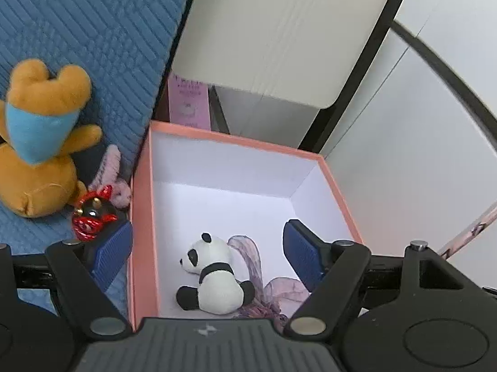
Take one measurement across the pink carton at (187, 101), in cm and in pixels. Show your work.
Real size ~ 14.3 cm
Endpoints: (168, 103), (209, 100)
Size in pixels = sqrt((209 - 168)**2 + (103 - 100)**2) = 41 px
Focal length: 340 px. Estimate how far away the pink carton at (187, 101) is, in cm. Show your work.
Distance = focal length * real size / size in pixels = 340 * 14.3 / 41 = 118.6 cm
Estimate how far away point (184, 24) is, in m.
0.415
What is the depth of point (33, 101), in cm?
33.1
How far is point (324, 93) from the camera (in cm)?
52.7
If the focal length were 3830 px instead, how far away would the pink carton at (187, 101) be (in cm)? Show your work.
Distance = focal length * real size / size in pixels = 3830 * 14.3 / 41 = 1335.8 cm
